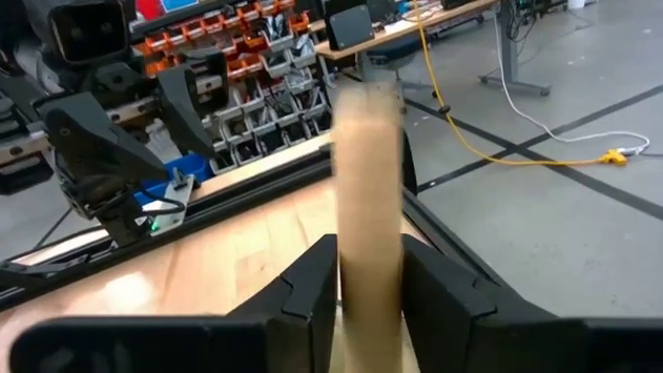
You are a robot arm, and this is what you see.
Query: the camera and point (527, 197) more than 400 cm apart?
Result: no
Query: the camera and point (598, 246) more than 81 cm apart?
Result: yes
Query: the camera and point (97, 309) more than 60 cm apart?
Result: no
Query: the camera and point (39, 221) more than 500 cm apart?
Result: no
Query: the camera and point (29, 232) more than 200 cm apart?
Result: yes
